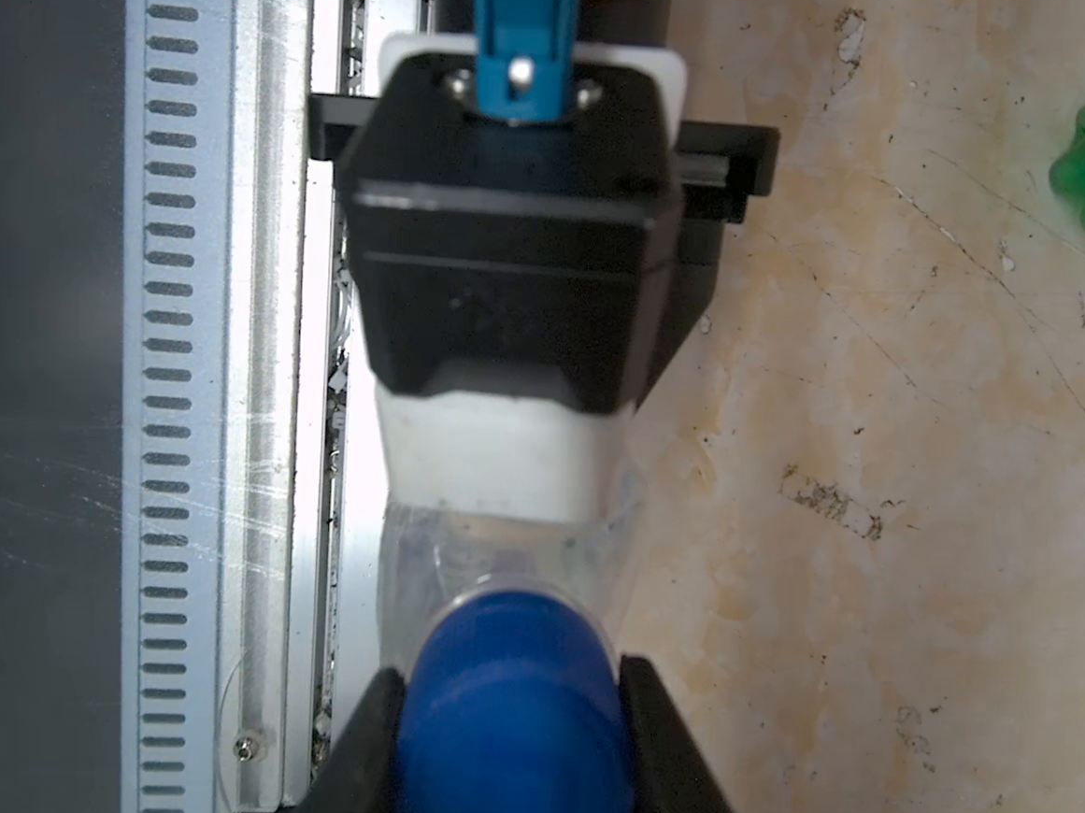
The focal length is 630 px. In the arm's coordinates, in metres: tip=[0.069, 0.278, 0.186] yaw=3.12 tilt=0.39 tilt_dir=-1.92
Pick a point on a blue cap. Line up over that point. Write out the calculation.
Blue cap: pixel (513, 760)
Spot straight below the gripper: (517, 708)
Gap right in the picture ~ -0.003 m
Gap up in the picture ~ 0.007 m (measured in the arm's xy plane; from this camera angle, the point appears below the landing spot)
Picture right, in the arm's axes = (cos(yaw), sin(yaw)) = (cos(3.12), sin(3.12)) = (-1.000, 0.022)
Picture up, in the arm's axes = (-sin(yaw), cos(yaw)) = (-0.022, -1.000)
Move = gap right * picture right + gap up * picture up = -0.003 * (-1.000, 0.022) + 0.007 * (-0.022, -1.000) = (0.003, -0.007) m
Target = tip + move = (0.069, 0.278) + (0.003, -0.007) = (0.072, 0.271) m
Length of the move = sqrt(0.003**2 + (-0.007)**2) = 0.008 m
Lined up before the move (within 0.02 m)? 0.008 < 0.02, so yes
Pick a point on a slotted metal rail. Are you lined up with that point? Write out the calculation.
Slotted metal rail: pixel (174, 381)
Spot straight below the gripper: (517, 708)
Gap right in the picture ~ -0.118 m
Gap up in the picture ~ 0.021 m
Picture right, in the arm's axes = (cos(yaw), sin(yaw)) = (cos(3.12), sin(3.12)) = (-1.000, 0.022)
Picture up, in the arm's axes = (-sin(yaw), cos(yaw)) = (-0.022, -1.000)
Move = gap right * picture right + gap up * picture up = -0.118 * (-1.000, 0.022) + 0.021 * (-0.022, -1.000) = (0.118, -0.024) m
Target = tip + move = (0.069, 0.278) + (0.118, -0.024) = (0.187, 0.254) m
Length of the move = sqrt(0.118**2 + (-0.024)**2) = 0.120 m
Lined up (within 0.02 m)? 0.120 >= 0.02, so no
